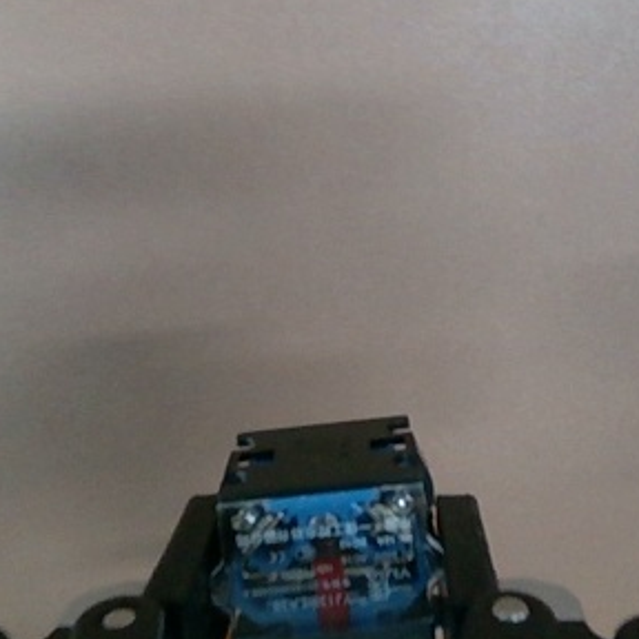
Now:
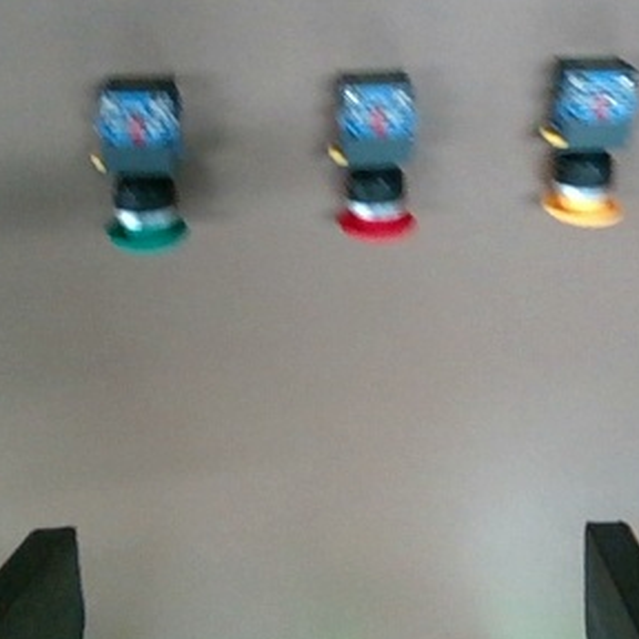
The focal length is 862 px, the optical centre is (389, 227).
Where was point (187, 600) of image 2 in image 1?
out of view
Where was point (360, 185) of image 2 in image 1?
out of view
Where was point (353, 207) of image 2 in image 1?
out of view
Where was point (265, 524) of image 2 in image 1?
out of view
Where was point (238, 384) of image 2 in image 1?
out of view
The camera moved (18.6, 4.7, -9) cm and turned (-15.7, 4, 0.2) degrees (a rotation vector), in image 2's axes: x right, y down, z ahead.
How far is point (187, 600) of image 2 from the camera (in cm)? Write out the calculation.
Match in image 1: out of view, so can't triangulate
Estimated depth ≈ 55.8 cm
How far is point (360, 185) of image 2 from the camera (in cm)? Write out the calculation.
Match in image 1: out of view, so can't triangulate
Estimated depth ≈ 40.8 cm
